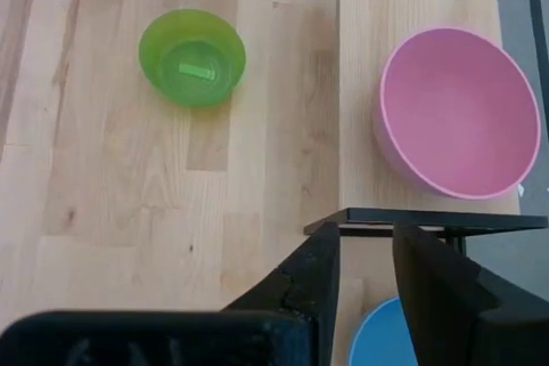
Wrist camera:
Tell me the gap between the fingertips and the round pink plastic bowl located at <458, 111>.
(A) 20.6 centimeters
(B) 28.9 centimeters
(B)
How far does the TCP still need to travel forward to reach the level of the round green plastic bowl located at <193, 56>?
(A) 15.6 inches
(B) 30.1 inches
(A)
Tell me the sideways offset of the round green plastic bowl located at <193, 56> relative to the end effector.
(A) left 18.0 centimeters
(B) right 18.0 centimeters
(A)
